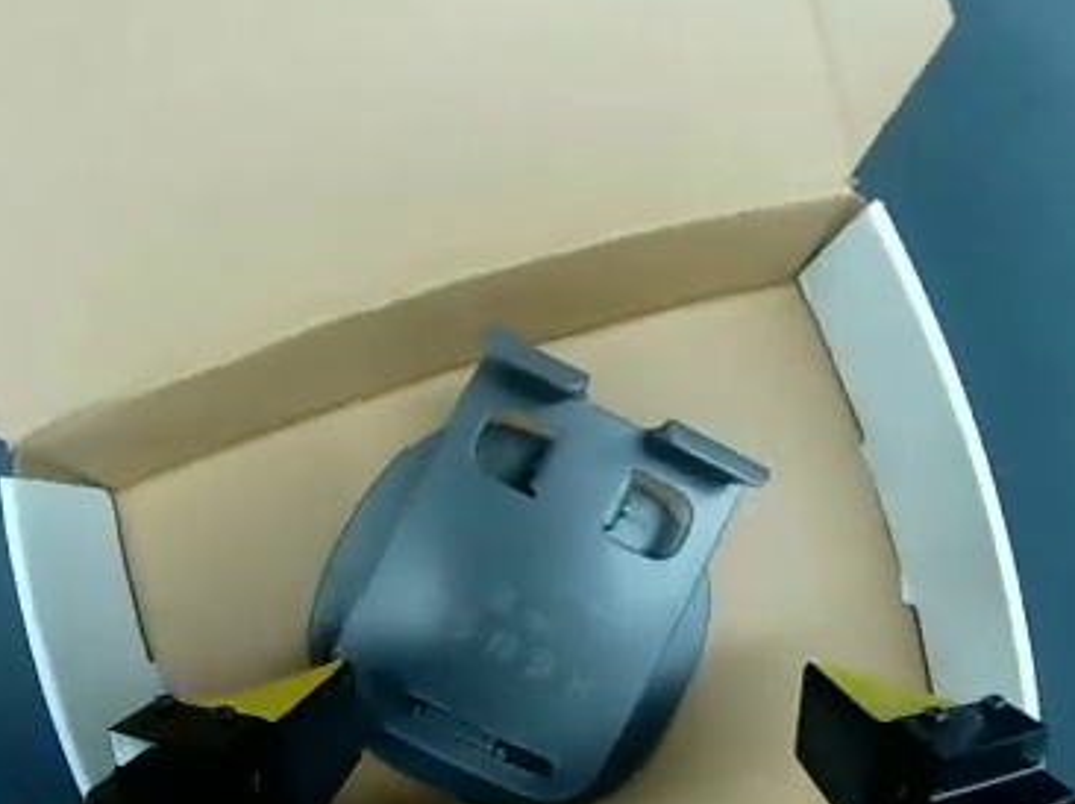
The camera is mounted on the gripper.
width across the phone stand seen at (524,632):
3 in
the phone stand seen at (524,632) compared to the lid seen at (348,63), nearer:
the lid
